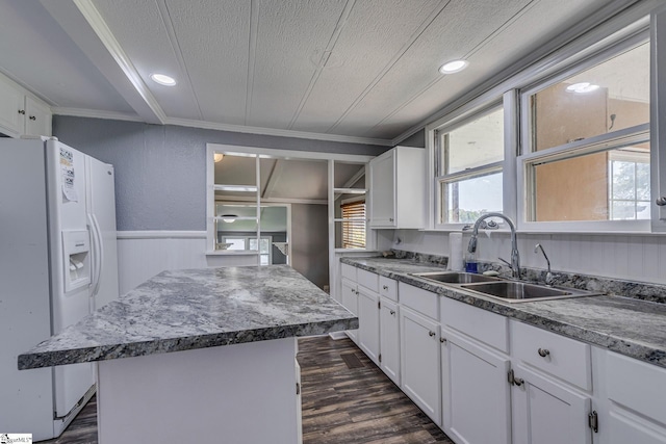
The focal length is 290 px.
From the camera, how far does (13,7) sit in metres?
1.39

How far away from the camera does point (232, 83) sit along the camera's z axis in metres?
2.12

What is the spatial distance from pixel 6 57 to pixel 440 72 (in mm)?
2743

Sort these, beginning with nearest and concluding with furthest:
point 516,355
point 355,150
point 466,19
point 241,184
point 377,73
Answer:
point 516,355 < point 466,19 < point 377,73 < point 355,150 < point 241,184

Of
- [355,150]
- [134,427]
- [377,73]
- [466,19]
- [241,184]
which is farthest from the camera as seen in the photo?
[241,184]

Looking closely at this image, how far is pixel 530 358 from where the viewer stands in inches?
46.2

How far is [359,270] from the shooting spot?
282cm

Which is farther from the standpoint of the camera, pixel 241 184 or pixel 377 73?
pixel 241 184

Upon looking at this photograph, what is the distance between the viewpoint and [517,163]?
6.33 ft

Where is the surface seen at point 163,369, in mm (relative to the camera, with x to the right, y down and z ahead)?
(-498, 435, 856)

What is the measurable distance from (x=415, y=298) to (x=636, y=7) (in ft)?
5.88

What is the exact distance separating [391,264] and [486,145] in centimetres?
127

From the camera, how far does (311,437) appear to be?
68.0 inches

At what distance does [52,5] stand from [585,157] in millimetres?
2712

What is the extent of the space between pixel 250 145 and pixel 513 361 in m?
2.85

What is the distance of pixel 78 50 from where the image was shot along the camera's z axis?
1748 mm

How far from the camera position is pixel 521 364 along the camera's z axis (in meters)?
1.21

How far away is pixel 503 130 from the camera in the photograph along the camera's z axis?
6.94 ft

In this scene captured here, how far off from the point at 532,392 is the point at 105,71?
9.23 feet

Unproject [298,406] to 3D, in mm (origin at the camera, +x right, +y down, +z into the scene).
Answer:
(-117, 616, 972)

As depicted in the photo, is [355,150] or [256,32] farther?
[355,150]

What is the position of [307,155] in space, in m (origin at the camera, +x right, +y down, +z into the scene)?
(-0.29, -0.75, 3.27)

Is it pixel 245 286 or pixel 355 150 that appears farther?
pixel 355 150
